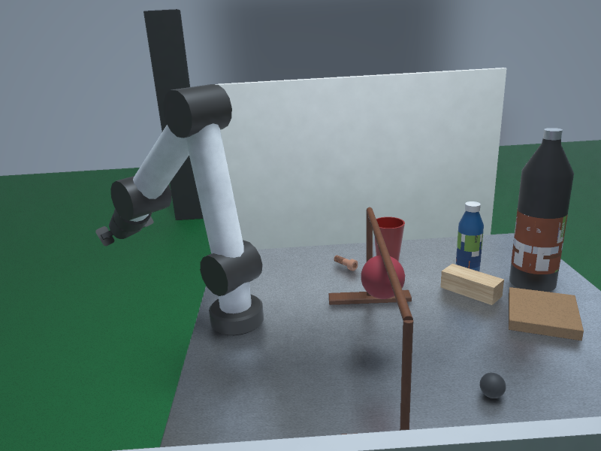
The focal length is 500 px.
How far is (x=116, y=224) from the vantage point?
40.16 inches

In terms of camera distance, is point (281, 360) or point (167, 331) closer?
point (281, 360)

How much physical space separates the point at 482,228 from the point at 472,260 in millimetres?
70

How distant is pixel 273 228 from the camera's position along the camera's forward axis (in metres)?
1.477

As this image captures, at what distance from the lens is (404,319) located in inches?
22.21

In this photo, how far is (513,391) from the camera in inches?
28.26

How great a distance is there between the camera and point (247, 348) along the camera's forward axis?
84.8 cm

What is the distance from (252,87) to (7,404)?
5.304ft

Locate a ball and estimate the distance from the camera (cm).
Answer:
[493,385], 69.0 cm

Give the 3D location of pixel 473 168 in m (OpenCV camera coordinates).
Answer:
(0.501, -0.164, 1.433)

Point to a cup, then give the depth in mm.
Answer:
(391,235), 1083 mm

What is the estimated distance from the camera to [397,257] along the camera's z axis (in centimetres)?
111.9

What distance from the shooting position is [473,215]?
1.016m

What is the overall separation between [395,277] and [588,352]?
0.388 m

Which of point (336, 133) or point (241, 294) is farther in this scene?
point (336, 133)

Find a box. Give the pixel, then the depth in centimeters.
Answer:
(545,313), 86.4 centimeters

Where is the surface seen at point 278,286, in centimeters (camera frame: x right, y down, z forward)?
(-4.7, 12.8, 105.0)

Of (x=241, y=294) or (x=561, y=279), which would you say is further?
(x=561, y=279)

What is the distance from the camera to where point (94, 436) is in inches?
69.89

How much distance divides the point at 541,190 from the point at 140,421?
1599mm
